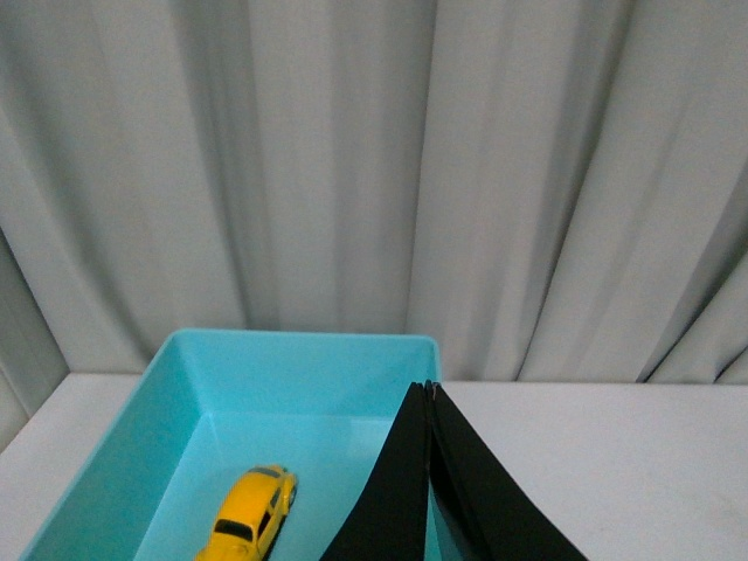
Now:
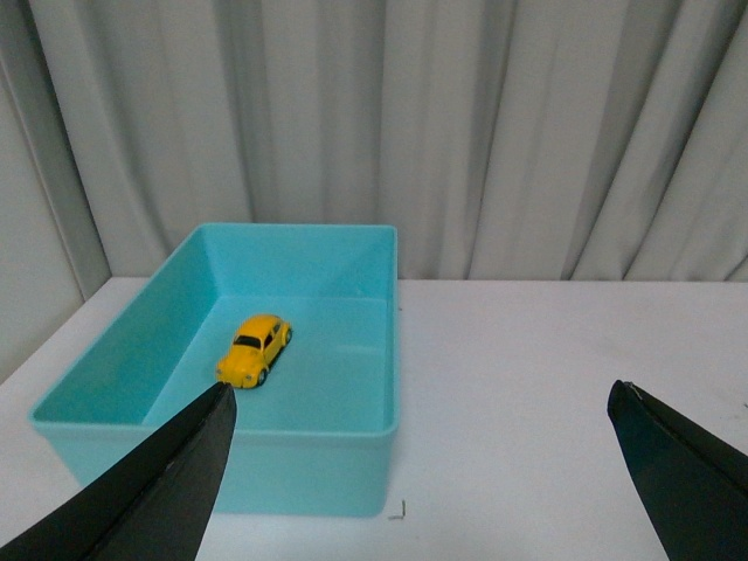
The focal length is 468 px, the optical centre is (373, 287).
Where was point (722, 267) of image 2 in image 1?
out of view
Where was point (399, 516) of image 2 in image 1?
out of view
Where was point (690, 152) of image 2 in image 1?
out of view
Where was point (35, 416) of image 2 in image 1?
out of view
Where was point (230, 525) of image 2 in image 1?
out of view
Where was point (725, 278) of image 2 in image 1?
out of view
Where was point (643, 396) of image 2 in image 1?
on the gripper
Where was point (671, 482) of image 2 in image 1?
on the gripper
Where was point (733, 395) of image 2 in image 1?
out of view
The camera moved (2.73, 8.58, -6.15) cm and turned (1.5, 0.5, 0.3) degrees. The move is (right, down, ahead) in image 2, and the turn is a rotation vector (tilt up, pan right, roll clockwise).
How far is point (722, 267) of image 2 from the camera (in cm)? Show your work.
Match in image 1: out of view, so can't triangulate
Depth by eye ≈ 62.1 cm
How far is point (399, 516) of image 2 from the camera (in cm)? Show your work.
Match in image 1: out of view, so can't triangulate
Depth by eye ≈ 35.3 cm
